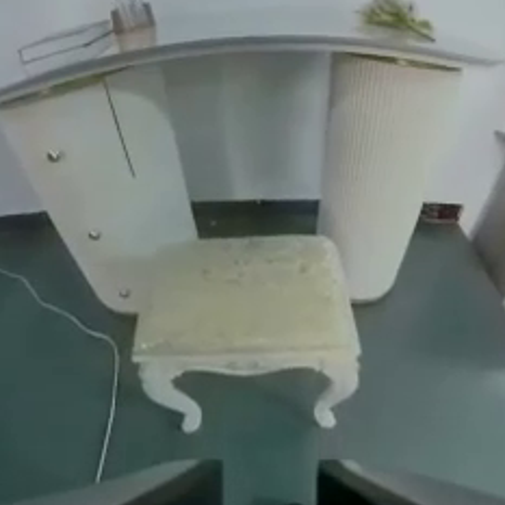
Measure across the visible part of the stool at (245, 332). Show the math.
Physical size ≈ 35.4 cm
Edges: (134, 338), (355, 328)
Size in the image = √((355 − 134)² + (338 − 328)²) = 221 px
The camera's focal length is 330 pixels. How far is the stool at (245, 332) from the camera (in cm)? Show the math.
Depth = focal length × physical size ÷ size in the image = 330 × 35.4 ÷ 221 = 52.9 cm
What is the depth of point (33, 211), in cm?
133.1
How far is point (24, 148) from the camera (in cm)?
56.1
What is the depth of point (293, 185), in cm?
126.9
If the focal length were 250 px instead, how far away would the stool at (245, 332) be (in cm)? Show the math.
Depth = focal length × physical size ÷ size in the image = 250 × 35.4 ÷ 221 = 40.0 cm
